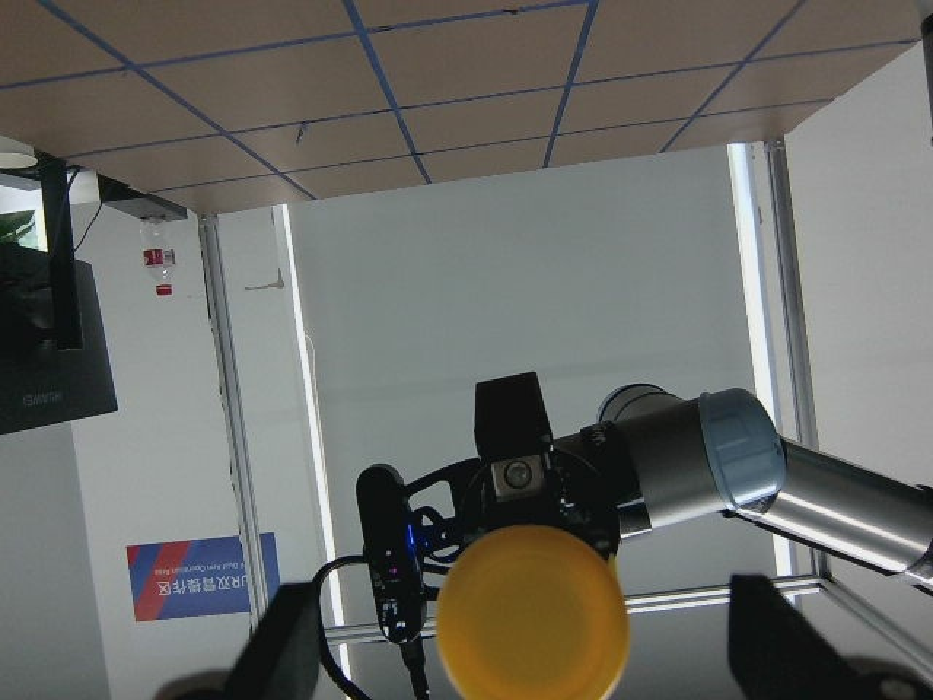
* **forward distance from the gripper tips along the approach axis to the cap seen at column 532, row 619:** 11 millimetres
